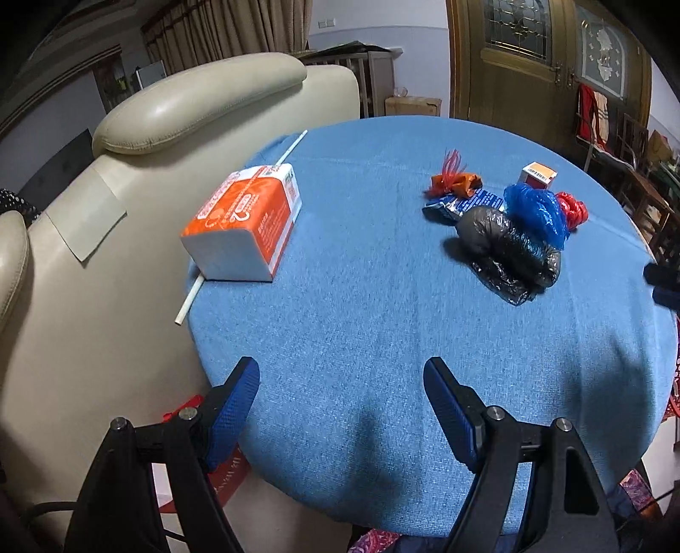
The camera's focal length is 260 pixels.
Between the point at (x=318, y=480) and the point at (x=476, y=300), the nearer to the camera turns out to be the point at (x=318, y=480).
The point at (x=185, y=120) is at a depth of 11.3 in.
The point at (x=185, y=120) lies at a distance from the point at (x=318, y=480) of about 18.8 in.
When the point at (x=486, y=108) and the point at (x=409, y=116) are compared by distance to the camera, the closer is the point at (x=409, y=116).
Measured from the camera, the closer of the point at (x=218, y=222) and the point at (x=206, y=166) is the point at (x=218, y=222).
